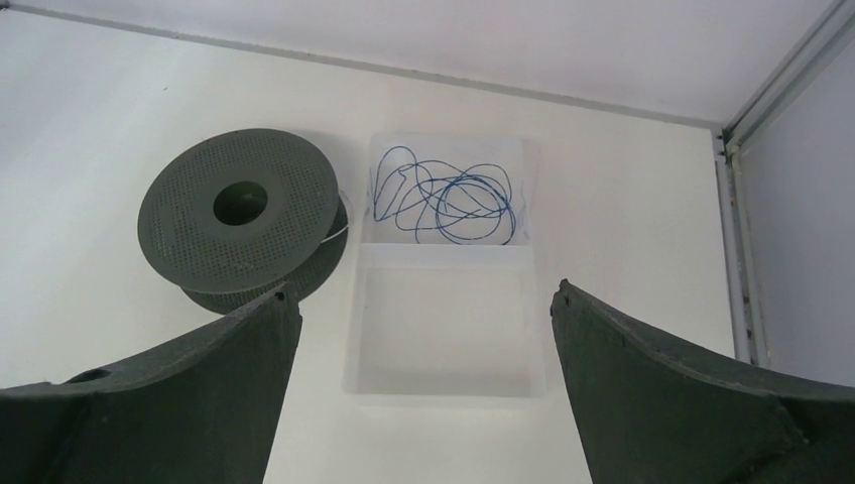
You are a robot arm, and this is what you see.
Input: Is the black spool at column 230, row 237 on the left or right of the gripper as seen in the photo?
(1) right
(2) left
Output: (2)
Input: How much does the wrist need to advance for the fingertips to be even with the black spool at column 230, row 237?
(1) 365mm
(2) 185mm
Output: (2)
